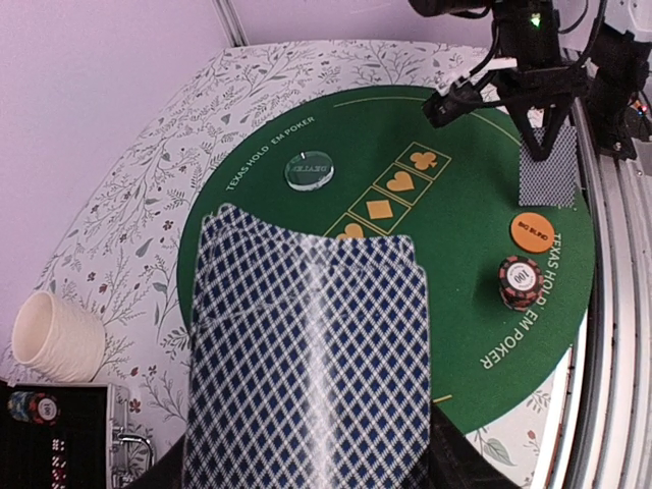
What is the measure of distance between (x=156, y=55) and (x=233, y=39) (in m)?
0.24

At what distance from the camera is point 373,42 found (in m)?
0.60

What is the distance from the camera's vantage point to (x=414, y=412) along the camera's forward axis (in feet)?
0.23

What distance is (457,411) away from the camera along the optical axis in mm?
246

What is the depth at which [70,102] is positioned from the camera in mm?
440

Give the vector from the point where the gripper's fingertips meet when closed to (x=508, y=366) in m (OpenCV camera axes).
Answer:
(0.158, 0.056, 0.160)

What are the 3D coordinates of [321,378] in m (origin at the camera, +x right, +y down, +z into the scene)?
(0.000, 0.030, 0.071)

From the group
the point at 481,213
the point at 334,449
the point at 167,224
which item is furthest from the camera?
the point at 167,224

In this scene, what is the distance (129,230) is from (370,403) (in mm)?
476

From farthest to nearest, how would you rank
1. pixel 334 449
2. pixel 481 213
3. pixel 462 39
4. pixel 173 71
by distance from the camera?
pixel 173 71 > pixel 462 39 > pixel 481 213 > pixel 334 449

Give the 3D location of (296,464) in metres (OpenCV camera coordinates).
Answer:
(-0.005, 0.046, 0.061)

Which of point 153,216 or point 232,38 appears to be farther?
point 232,38

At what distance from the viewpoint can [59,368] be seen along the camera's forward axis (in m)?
0.29

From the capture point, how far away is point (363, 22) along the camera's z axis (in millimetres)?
628

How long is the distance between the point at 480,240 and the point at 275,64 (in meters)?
0.52

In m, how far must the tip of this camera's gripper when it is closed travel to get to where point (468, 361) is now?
0.22

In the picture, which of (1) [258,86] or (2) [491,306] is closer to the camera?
(2) [491,306]

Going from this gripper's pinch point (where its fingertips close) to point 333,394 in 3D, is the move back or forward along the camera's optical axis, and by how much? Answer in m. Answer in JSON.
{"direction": "back", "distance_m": 0.024}

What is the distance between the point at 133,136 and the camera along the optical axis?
584 millimetres

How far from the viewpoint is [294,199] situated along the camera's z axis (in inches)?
15.93

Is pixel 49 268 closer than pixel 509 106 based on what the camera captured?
No

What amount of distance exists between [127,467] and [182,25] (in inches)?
30.72

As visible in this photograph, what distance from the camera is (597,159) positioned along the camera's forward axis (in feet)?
1.15

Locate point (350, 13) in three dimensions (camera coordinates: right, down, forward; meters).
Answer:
(0.058, -0.473, 0.621)

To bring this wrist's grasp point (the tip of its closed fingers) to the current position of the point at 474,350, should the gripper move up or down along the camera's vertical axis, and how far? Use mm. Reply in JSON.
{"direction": "down", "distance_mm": 44}

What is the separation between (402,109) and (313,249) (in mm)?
431

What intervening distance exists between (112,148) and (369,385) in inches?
25.62
